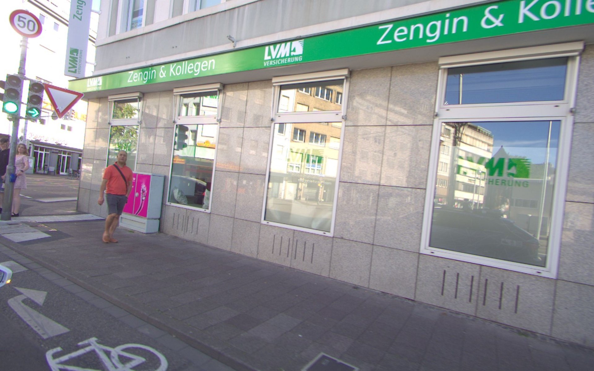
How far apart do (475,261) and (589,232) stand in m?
1.16

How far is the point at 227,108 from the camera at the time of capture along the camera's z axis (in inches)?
246

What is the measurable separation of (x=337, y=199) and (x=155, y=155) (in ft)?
16.0

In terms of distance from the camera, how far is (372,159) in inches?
183

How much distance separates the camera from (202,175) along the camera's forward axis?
12.0 meters

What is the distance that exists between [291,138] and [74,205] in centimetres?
892

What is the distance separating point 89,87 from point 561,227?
1004 centimetres

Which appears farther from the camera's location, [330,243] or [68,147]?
[68,147]

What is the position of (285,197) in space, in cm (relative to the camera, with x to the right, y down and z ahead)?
(-25, 6, 585)

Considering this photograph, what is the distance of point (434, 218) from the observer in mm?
4167

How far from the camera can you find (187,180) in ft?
24.7

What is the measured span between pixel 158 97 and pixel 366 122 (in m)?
5.35

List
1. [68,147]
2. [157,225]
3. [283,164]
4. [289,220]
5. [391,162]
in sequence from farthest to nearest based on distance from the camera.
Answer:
[68,147], [157,225], [283,164], [289,220], [391,162]

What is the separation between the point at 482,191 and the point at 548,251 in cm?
95

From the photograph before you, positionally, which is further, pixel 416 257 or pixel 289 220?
pixel 289 220

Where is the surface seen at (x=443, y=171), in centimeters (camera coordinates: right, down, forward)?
(198, -30, 417)

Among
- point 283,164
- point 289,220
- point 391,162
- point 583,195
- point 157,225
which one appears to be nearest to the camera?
point 583,195

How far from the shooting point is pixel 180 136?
23.8ft

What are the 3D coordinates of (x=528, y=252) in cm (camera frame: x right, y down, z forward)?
(276, 67, 365)

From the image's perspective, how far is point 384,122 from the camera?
4.59 metres

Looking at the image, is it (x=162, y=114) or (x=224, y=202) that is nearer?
(x=224, y=202)

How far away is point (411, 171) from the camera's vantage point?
14.3ft

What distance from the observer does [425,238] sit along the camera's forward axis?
4230 millimetres
